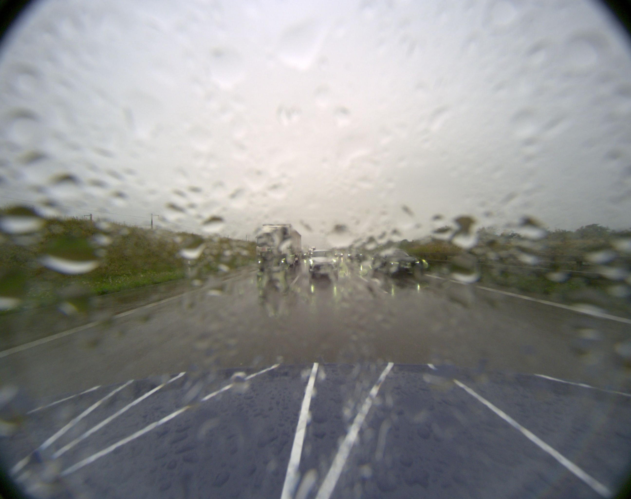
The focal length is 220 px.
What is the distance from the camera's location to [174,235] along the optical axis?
1007 inches

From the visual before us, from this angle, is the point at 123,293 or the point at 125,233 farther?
the point at 125,233

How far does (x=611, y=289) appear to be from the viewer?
538 centimetres

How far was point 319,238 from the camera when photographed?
46.8ft

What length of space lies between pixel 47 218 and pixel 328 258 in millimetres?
18371

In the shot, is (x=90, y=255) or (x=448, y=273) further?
(x=90, y=255)

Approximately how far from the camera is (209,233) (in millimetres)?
37558

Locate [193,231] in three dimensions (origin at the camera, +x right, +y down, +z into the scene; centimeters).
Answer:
(-1735, -285, 3108)

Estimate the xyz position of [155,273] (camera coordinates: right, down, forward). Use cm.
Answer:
(-1173, 157, 1611)

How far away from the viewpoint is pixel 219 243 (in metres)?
34.3

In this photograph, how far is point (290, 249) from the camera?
1967 centimetres

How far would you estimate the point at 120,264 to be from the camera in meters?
14.6

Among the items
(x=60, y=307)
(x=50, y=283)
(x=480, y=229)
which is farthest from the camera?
(x=480, y=229)

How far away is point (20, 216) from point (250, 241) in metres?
45.4

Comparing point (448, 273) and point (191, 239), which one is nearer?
point (448, 273)

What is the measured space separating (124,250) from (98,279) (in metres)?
4.50

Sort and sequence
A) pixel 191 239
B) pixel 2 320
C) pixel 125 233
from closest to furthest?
pixel 2 320 < pixel 125 233 < pixel 191 239

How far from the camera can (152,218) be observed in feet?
149

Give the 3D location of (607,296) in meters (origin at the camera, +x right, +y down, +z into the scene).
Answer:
(7.32, 1.13, 5.58)

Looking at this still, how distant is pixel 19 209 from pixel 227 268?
12.8 meters

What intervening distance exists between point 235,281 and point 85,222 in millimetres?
13146

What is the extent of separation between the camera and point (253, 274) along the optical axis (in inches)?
653

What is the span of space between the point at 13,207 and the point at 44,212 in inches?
123
